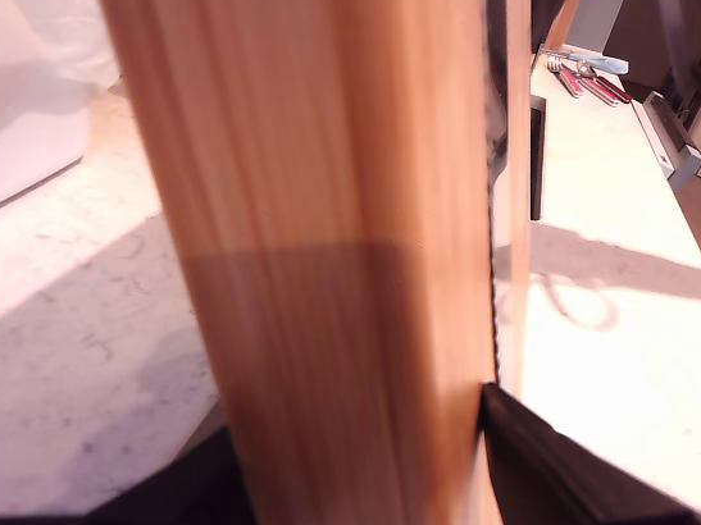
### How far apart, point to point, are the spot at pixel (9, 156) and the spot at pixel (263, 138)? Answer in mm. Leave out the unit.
313

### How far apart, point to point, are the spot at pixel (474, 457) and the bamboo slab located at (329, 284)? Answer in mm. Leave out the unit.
57

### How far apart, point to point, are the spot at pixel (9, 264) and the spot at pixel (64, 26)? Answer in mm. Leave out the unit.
129

